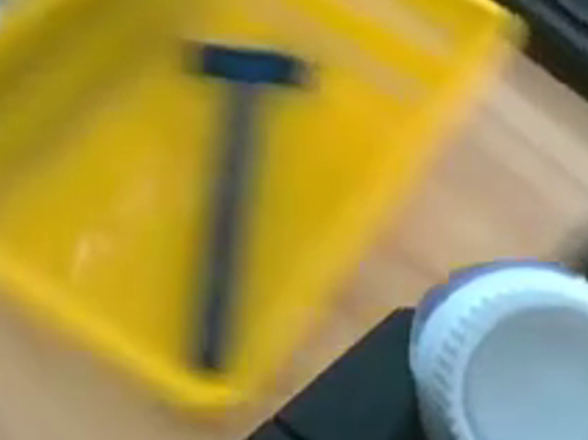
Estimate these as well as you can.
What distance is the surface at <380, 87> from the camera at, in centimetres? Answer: 30.7 centimetres
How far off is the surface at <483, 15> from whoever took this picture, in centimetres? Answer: 26.7 centimetres
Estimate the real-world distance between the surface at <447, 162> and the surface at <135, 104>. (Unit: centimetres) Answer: 10.3 centimetres
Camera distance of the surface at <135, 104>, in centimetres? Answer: 29.9 centimetres
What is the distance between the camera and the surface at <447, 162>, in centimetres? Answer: 30.5 centimetres
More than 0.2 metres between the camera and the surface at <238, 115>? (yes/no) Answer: yes
